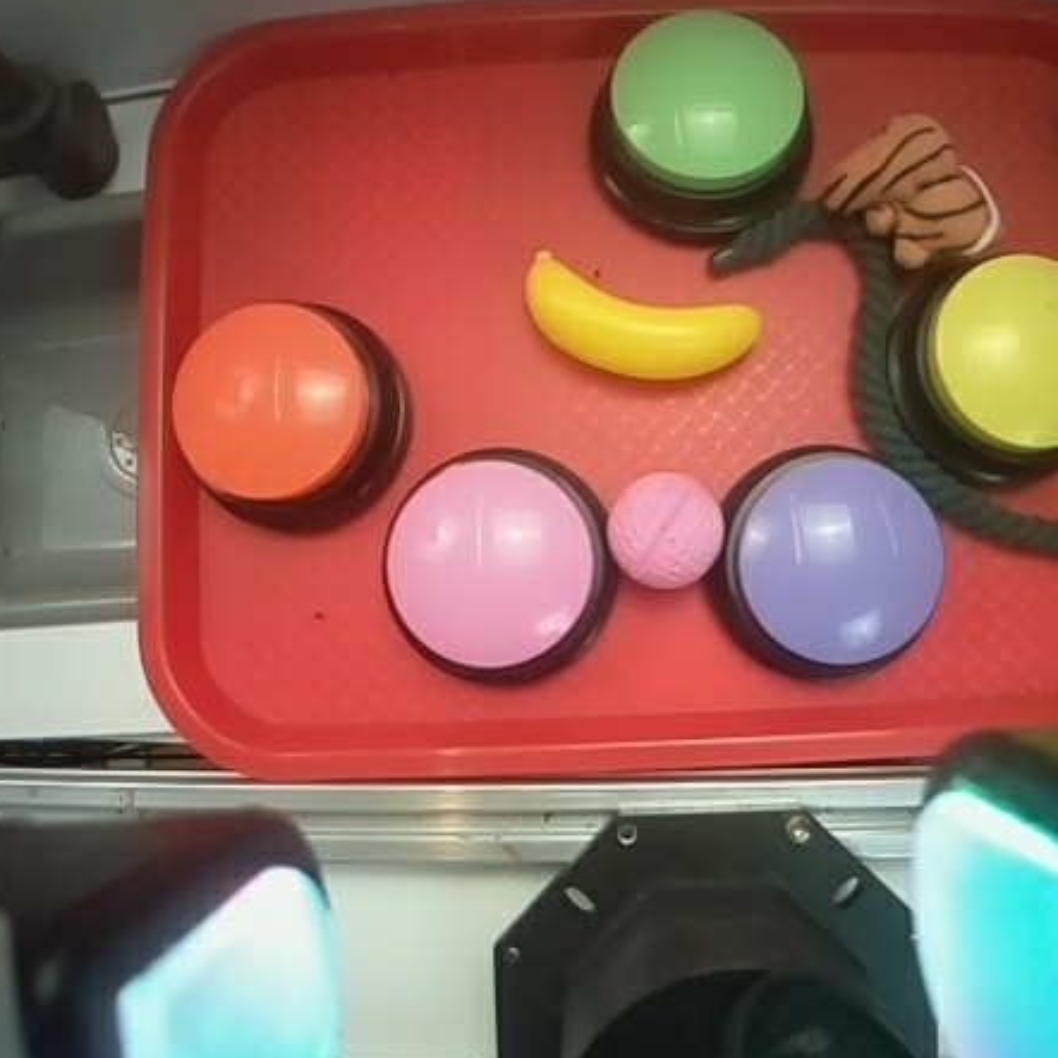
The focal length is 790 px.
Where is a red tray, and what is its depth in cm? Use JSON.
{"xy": [379, 163], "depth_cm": 31.2}
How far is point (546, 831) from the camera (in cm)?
29.9
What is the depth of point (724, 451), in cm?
30.1
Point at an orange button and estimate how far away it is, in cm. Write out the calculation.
Pixel: (274, 386)
Opposite edges: (271, 305), (271, 501)
Apparent size = 501 - 305 = 196 px
True size ~ 7.2 cm
Distance from the camera = focal length * true size / apparent size = 790 * 7.2 / 196 = 29.0 cm
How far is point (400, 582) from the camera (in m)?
0.279
